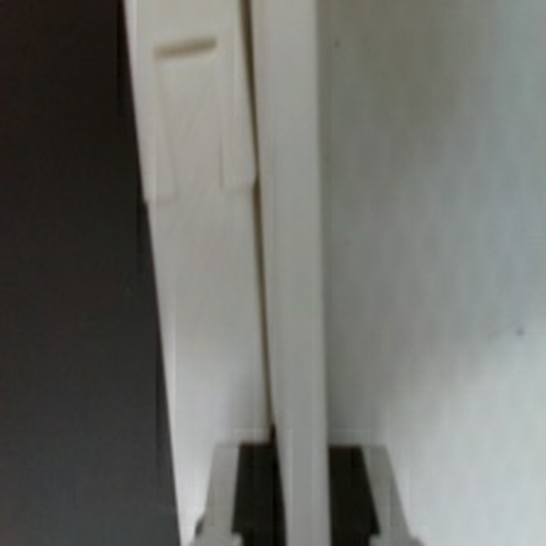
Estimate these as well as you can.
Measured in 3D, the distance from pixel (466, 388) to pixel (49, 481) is 118 millimetres.
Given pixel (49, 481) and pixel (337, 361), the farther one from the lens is pixel (49, 481).
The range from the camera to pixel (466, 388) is 85 millimetres.
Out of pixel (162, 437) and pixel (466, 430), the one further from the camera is pixel (162, 437).
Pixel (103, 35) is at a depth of 98 millimetres.
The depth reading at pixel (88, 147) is 102 millimetres.
